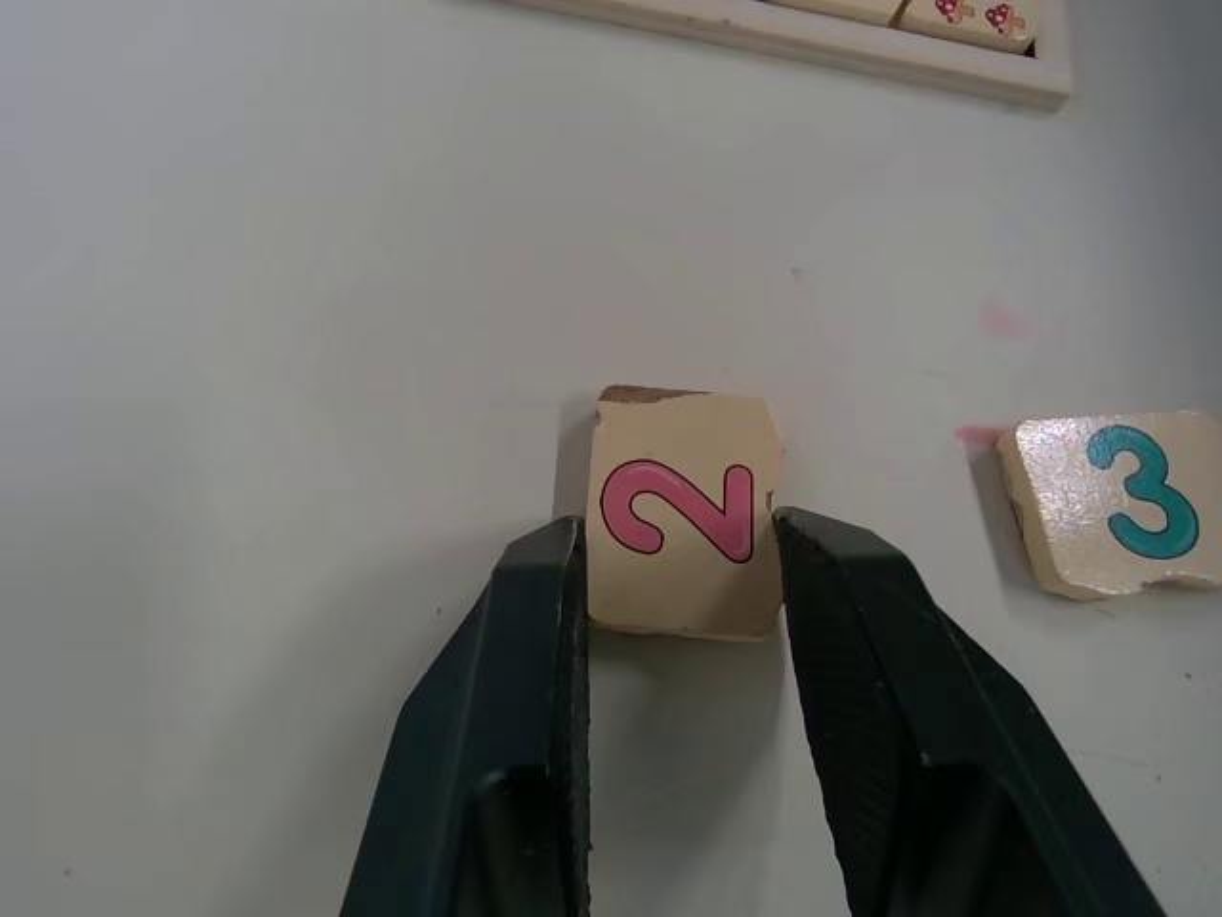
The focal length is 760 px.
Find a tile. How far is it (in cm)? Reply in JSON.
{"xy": [684, 463], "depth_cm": 10.2}
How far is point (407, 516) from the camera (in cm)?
10.1
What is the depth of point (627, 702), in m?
0.10
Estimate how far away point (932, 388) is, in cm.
11.7
